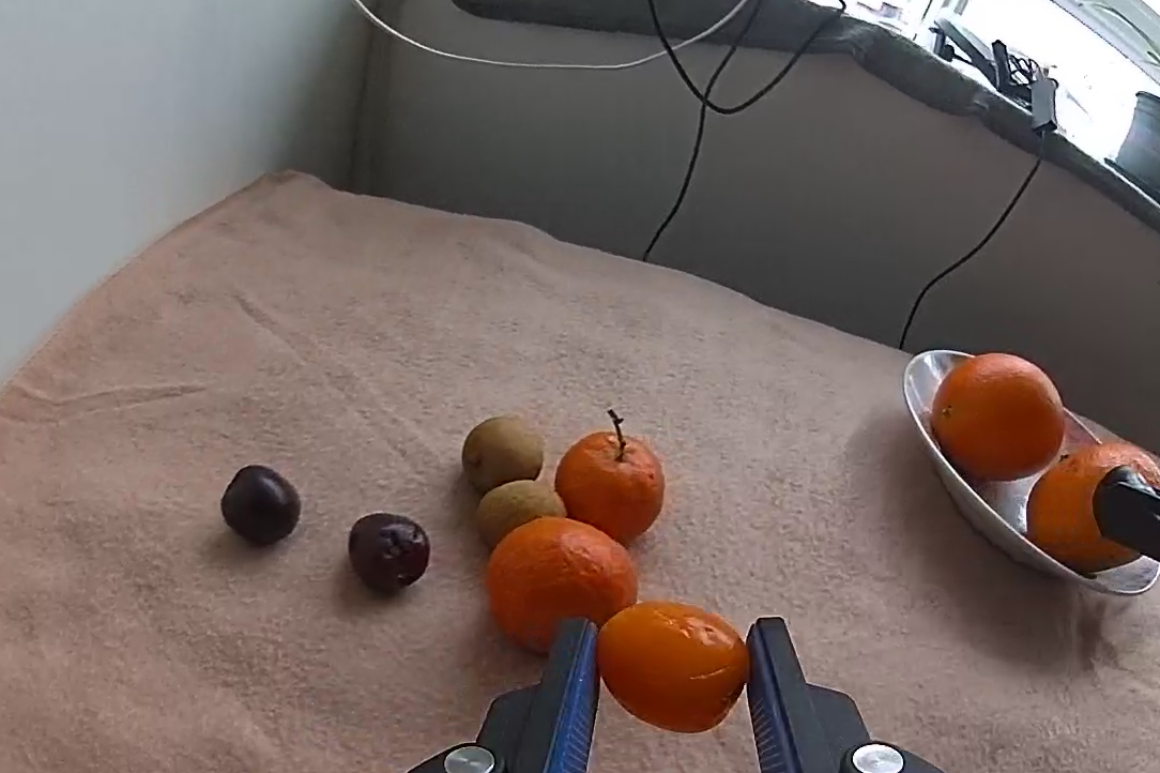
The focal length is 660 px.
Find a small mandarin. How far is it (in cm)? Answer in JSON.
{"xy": [673, 667], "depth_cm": 10.9}
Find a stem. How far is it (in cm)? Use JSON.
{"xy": [621, 441], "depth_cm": 21.0}
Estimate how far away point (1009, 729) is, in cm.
20.4
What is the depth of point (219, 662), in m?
0.138
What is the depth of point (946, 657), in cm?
22.7
